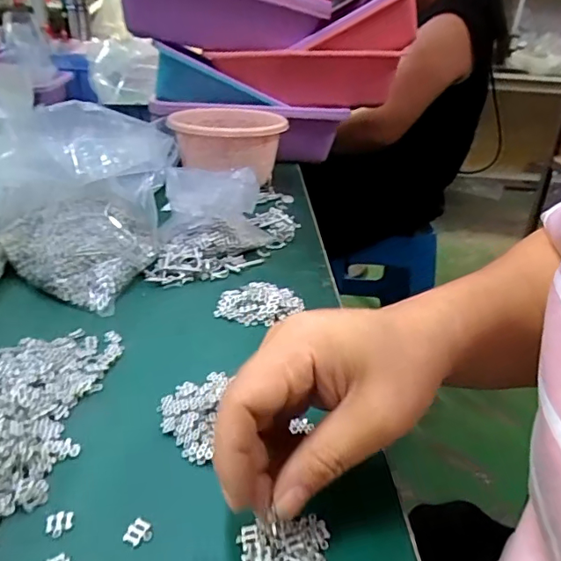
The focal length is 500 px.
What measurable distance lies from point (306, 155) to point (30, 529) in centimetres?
65.9

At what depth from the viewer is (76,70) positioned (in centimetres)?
108.4

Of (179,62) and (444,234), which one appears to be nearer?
(179,62)

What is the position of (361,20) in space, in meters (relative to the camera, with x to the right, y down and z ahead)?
(0.107, -0.341, 0.657)

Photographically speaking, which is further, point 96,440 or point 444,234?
point 444,234

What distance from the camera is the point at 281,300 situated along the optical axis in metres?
0.393

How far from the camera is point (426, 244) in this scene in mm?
1213

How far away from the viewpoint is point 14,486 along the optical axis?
23.4 cm

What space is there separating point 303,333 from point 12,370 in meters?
0.204

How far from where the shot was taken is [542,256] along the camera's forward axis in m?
0.296

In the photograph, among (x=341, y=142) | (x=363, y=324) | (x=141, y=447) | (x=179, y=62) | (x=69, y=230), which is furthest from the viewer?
(x=341, y=142)

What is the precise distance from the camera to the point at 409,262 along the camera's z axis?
125.4 cm

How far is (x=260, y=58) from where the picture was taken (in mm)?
671

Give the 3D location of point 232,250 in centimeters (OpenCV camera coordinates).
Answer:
(-4.5, -2.9, 47.3)

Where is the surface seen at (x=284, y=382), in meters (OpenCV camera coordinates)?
(0.002, 0.040, 0.197)

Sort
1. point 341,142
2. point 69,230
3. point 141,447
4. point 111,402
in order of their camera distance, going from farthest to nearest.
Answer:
1. point 341,142
2. point 69,230
3. point 111,402
4. point 141,447

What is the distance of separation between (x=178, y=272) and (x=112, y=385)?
14.1 cm

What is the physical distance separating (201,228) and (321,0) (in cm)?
37.1

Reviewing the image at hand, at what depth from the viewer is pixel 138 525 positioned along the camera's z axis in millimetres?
223

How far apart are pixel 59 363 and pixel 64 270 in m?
0.105

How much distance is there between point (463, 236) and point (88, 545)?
237.0 cm

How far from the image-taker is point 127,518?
22.7 cm

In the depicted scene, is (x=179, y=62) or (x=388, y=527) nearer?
(x=388, y=527)
